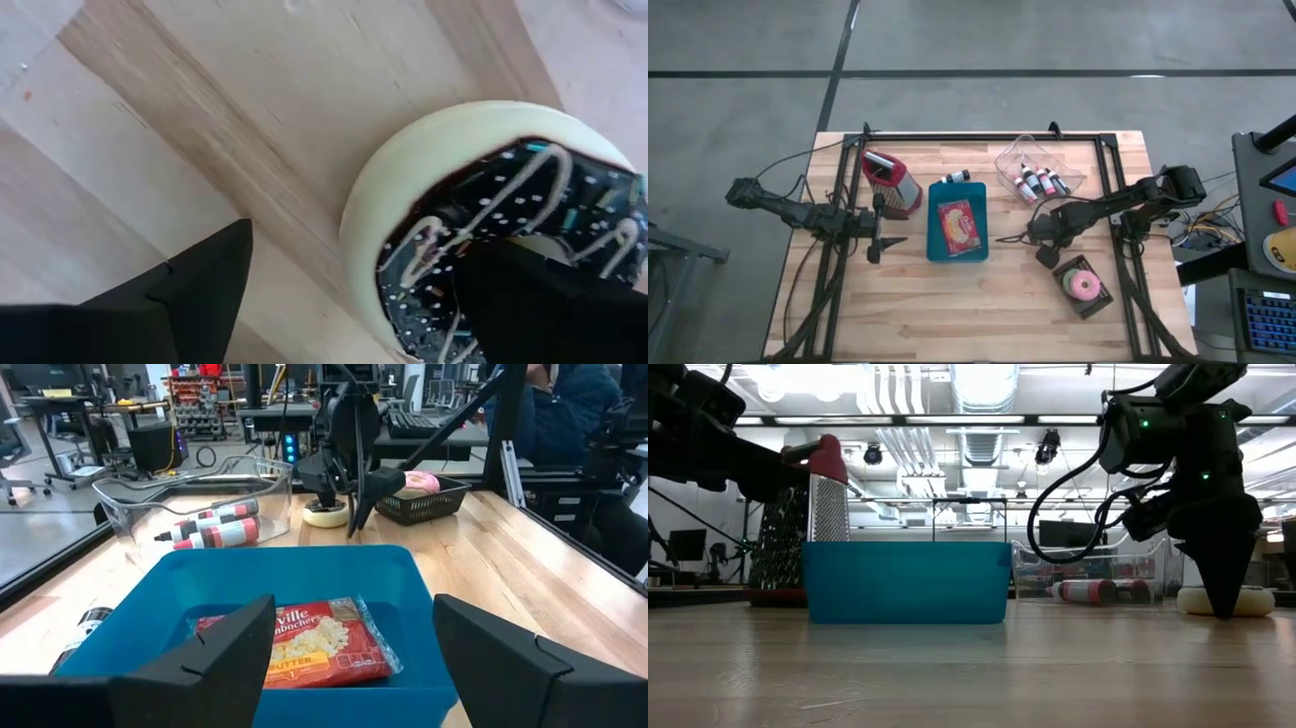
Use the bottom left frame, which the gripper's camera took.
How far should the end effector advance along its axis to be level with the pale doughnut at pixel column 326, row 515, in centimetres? 43.6
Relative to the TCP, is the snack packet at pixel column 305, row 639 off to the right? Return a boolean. False
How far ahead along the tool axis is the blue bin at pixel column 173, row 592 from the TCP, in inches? 8.3
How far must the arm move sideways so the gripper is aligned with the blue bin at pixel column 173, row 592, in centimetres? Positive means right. -17.3
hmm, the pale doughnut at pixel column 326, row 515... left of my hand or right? left
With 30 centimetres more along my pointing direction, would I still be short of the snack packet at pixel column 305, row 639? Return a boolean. False
